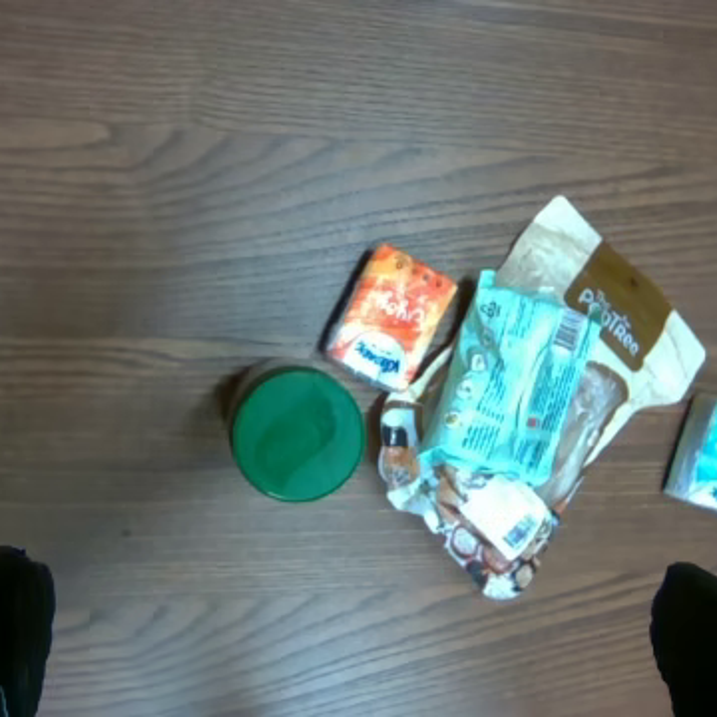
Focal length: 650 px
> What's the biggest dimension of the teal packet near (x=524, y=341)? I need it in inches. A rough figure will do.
4 inches
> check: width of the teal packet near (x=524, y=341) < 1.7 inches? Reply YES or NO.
NO
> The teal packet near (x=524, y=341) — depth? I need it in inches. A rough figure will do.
15 inches
